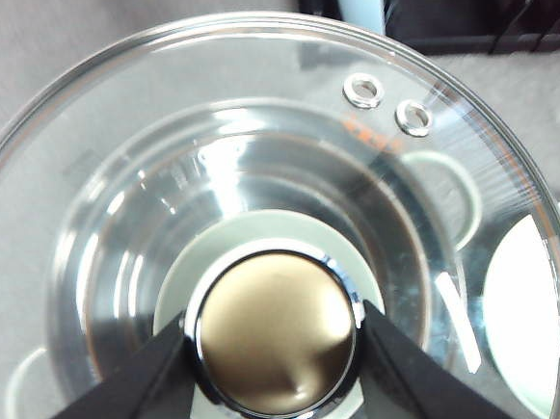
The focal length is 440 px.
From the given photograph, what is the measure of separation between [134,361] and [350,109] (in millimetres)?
134

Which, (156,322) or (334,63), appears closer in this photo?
(156,322)

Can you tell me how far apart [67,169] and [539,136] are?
1.417 ft

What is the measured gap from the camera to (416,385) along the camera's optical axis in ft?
0.274

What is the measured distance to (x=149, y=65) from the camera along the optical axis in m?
0.178

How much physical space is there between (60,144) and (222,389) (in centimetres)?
12.4

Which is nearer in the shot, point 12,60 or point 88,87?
point 88,87

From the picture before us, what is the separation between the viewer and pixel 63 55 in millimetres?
422

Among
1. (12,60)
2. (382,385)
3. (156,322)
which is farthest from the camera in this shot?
(12,60)

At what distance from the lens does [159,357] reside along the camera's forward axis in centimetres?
9.5

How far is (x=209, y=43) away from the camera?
180mm

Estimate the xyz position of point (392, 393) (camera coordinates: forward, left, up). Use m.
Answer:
(0.089, -0.023, -0.037)

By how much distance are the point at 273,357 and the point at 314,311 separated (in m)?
0.015

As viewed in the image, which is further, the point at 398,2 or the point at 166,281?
the point at 398,2

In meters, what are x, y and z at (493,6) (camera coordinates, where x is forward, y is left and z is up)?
(0.432, -0.210, 0.200)

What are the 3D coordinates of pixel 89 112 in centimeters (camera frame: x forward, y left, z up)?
(17.6, 7.6, 3.9)

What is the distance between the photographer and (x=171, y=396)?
0.094m

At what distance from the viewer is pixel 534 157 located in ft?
1.416

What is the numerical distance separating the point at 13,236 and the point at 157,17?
1.081 ft

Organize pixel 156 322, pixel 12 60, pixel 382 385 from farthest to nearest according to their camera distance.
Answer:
pixel 12 60 > pixel 156 322 > pixel 382 385

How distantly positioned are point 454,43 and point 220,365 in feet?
1.388

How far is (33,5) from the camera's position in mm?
431

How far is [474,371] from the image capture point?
0.614 feet
